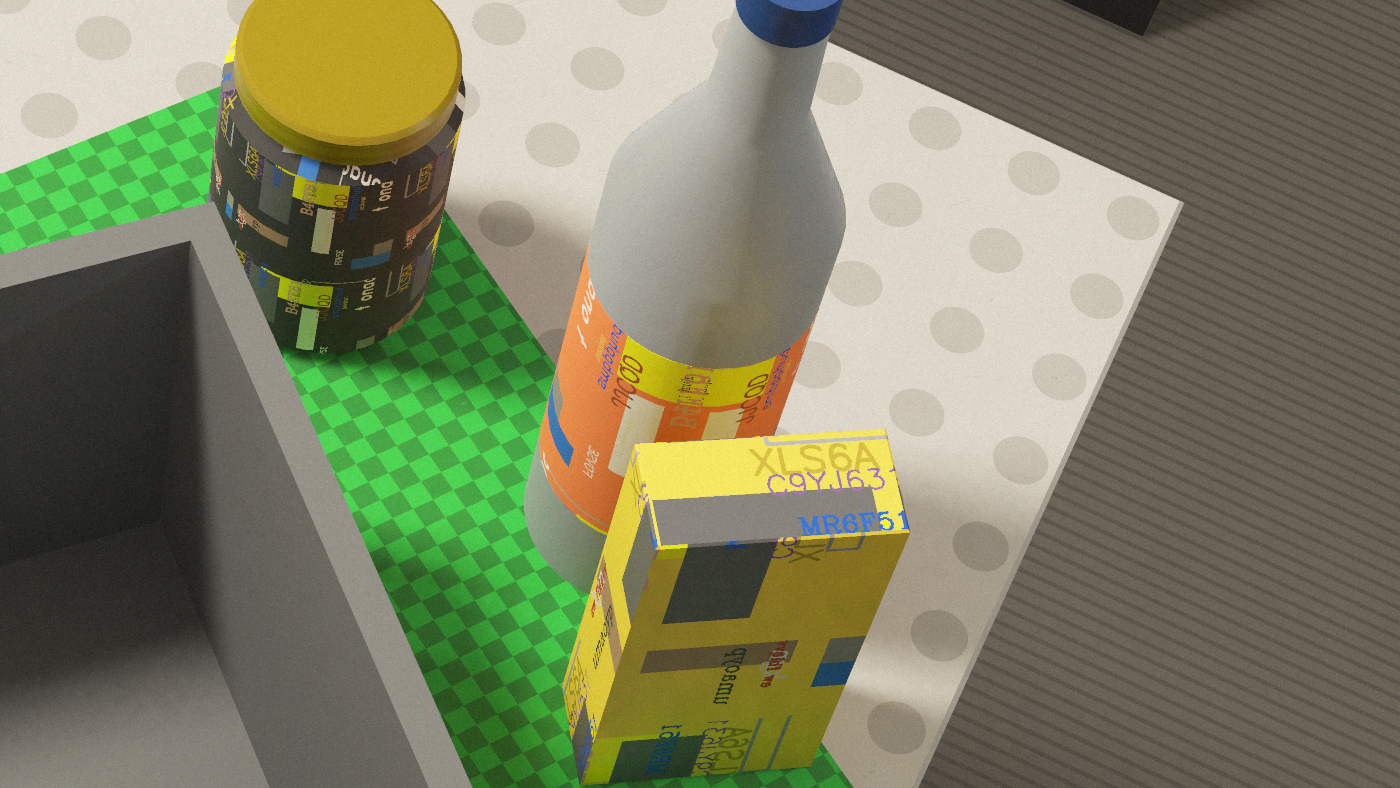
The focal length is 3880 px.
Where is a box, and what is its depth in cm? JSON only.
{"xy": [731, 603], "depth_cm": 120.1}
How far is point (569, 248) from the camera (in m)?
1.411
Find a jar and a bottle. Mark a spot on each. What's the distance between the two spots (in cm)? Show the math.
Jar: pixel (337, 162), depth ≈ 127.2 cm
Bottle: pixel (693, 278), depth ≈ 117.6 cm
Difference in the image plane ≈ 12.4 cm
Depth difference = 127.2 - 117.6 = 9.6 cm
Total distance = √(difference in the image plane² + depth difference²) = √(12.4² + 9.6²) = 15.7 cm
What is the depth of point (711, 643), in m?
1.221
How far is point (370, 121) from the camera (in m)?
1.268
